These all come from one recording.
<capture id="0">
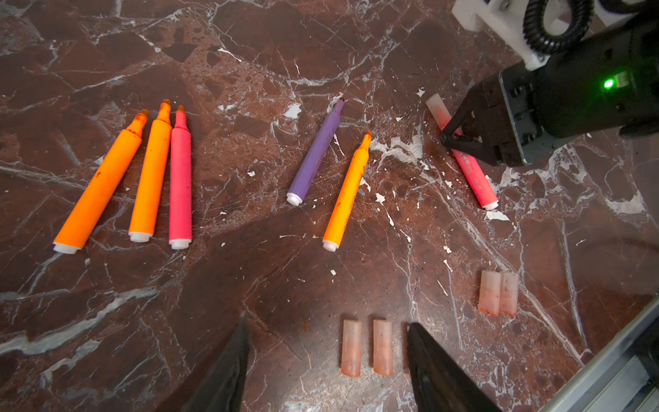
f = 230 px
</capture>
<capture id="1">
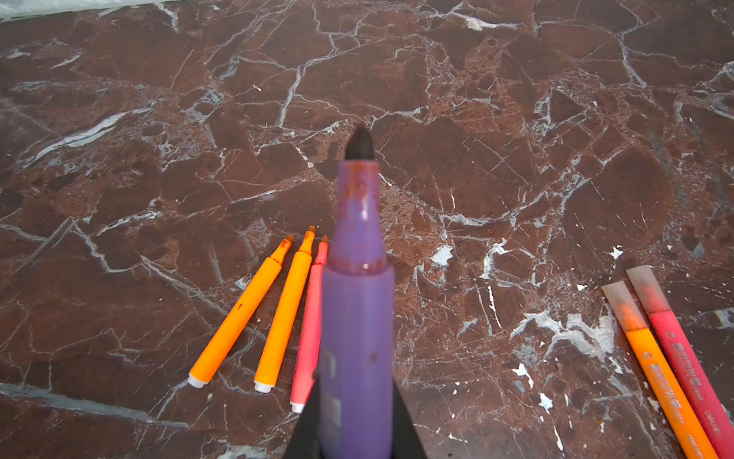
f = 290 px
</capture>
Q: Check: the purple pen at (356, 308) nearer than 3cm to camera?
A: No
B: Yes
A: A
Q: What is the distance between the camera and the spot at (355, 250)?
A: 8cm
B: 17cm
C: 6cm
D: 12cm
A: C
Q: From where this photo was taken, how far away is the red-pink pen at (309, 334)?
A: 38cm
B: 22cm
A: B
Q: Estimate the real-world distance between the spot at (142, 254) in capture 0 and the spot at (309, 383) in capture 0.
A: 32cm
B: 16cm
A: B
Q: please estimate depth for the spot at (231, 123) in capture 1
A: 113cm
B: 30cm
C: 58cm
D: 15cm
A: B
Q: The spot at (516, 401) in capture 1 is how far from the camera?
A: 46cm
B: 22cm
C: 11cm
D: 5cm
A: B
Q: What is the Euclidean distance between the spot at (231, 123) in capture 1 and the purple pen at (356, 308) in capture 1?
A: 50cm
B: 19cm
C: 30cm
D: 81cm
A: C
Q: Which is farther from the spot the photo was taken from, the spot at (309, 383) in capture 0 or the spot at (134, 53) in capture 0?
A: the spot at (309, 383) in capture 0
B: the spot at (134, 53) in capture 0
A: B
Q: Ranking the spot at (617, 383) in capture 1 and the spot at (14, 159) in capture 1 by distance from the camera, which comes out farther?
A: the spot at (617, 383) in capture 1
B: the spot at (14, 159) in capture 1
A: B
